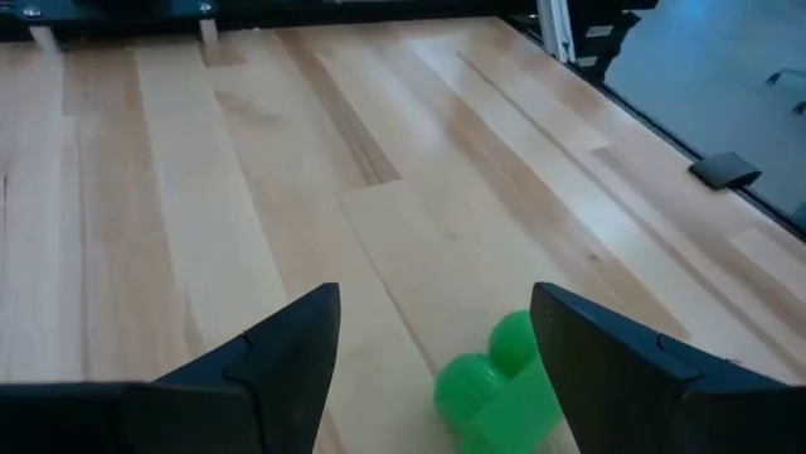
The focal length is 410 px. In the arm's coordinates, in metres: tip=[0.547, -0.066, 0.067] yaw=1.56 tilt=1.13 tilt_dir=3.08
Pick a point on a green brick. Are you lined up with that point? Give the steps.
Green brick: pixel (494, 390)
Spot straight below the gripper: (414, 407)
Gap right in the picture ~ 0.026 m
Gap up in the picture ~ -0.002 m
Picture right, in the arm's axes = (cos(yaw), sin(yaw)) = (cos(1.56), sin(1.56)) = (0.011, 1.000)
Picture up, in the arm's axes = (-sin(yaw), cos(yaw)) = (-1.000, 0.011)
Move = gap right * picture right + gap up * picture up = 0.026 * (0.011, 1.000) + (-0.002) * (-1.000, 0.011) = (0.002, 0.026) m
Goal = tip + move = (0.547, -0.066) + (0.002, 0.026) = (0.549, -0.040) m
Distance to move = sqrt(0.002**2 + 0.026**2) = 0.026 m
Lined up (within 0.02 m)? 0.026 >= 0.02, so no
